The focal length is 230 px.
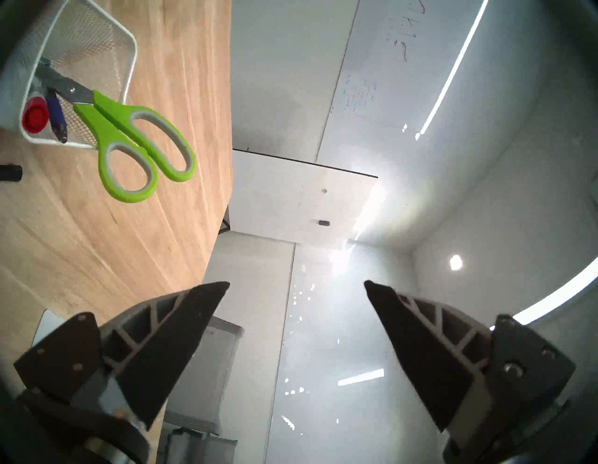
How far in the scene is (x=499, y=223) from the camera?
6.353 feet

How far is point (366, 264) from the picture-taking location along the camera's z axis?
3.102m

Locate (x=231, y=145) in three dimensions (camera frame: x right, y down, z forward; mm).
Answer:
(-262, -323, 889)

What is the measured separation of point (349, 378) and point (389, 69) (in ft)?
9.365

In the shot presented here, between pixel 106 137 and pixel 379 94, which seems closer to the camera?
pixel 106 137

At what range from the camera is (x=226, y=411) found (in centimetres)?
178.4

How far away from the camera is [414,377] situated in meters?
0.072

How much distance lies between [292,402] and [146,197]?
2432 mm

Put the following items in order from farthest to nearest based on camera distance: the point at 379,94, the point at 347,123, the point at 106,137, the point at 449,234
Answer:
the point at 449,234 > the point at 347,123 > the point at 379,94 > the point at 106,137

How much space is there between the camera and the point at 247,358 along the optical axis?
2.112 m

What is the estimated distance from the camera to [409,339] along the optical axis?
7.7 centimetres

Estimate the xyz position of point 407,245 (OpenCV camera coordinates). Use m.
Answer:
(1.641, 0.287, 3.260)

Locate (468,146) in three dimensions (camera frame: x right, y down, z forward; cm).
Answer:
(170.1, -78.7, 202.7)

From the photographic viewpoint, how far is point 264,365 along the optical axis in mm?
2106

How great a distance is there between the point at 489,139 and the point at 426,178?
2.403ft

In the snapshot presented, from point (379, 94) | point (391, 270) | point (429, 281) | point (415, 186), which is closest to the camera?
point (379, 94)

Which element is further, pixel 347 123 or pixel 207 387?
pixel 347 123

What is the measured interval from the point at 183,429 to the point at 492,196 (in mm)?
3541

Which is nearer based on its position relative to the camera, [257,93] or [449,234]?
[257,93]

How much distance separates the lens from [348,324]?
252.1 centimetres

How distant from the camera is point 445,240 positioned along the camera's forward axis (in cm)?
269.1

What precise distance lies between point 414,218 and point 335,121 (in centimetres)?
165.1

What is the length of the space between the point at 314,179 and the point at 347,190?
353 millimetres
